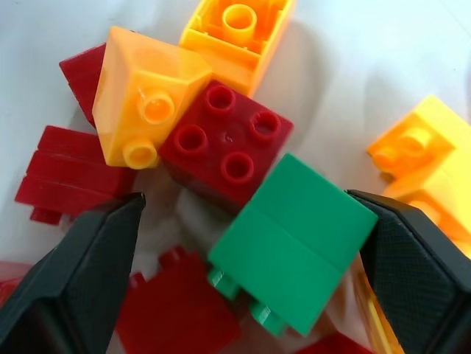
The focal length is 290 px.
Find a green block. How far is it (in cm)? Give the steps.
Pixel: (294, 240)
Edge pixels: (255, 298), (335, 186)
Size in the image = sqrt((335 - 255)**2 + (298 - 186)**2) = 138 px
True size ~ 3.9 cm
Distance = focal length * true size / size in the image = 290 * 3.9 / 138 = 8.2 cm
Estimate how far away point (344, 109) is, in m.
0.119
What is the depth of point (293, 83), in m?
0.121
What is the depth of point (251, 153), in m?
0.088
